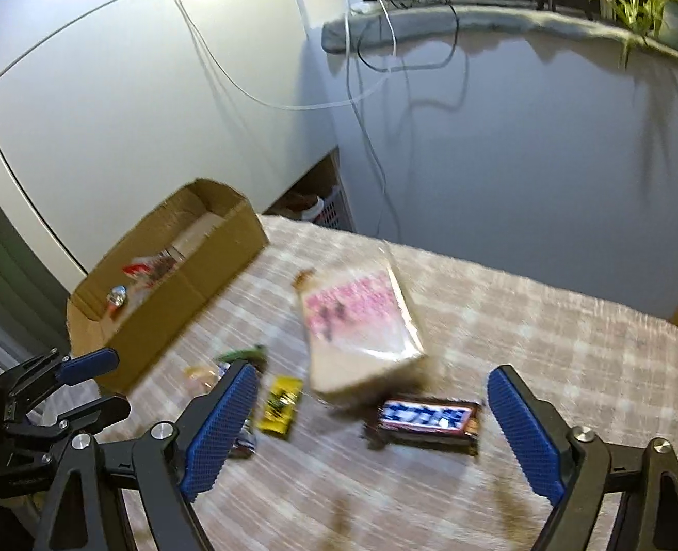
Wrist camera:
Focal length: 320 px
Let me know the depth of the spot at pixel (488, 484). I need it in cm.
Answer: about 15.0 centimetres
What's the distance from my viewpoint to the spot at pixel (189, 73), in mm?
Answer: about 404 millimetres
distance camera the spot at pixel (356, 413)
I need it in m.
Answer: about 0.208 metres
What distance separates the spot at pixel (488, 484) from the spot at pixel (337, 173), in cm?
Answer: about 81.3 centimetres
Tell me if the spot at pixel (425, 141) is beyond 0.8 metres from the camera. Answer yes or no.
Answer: no
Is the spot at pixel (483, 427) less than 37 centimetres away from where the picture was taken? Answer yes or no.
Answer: yes
